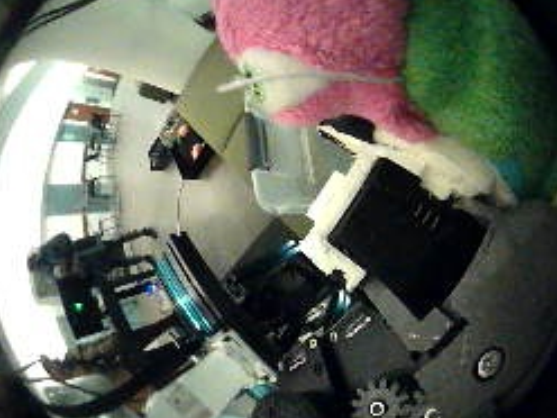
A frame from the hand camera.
Between point (243, 338) and point (167, 338), the greater distance from the camera belongs to point (167, 338).
Relative to the camera, point (151, 194) is deeper than point (230, 183) by 72.3 centimetres.
The z-distance from the camera to point (225, 347) is 27.1 centimetres.
Between point (176, 68) and point (223, 126), the more distant from the lens is point (176, 68).
